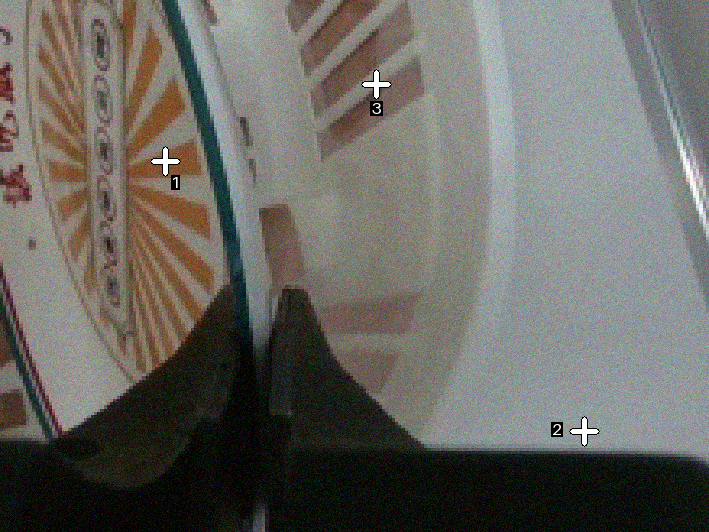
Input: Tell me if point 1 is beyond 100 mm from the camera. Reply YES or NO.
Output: YES
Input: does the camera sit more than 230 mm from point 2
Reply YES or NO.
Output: YES
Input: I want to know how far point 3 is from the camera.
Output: 312 mm
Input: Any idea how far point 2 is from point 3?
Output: 236 mm
